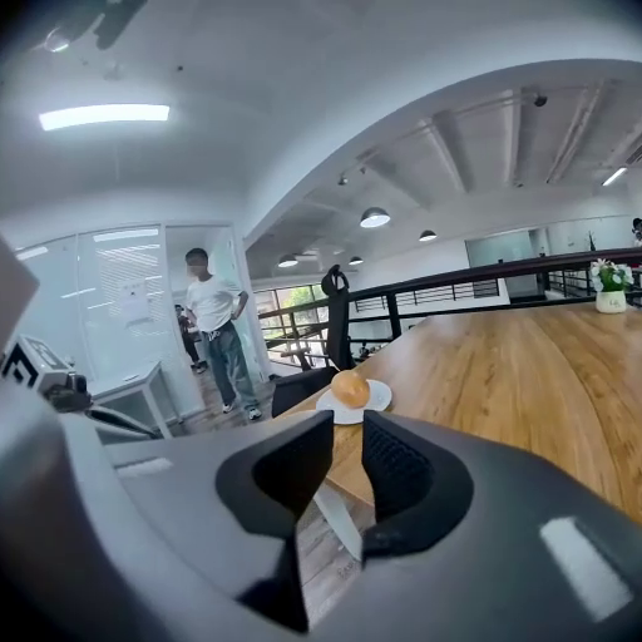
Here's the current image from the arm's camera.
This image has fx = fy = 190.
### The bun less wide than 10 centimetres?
yep

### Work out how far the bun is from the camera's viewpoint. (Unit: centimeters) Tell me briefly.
About 33.9 centimetres from the camera.

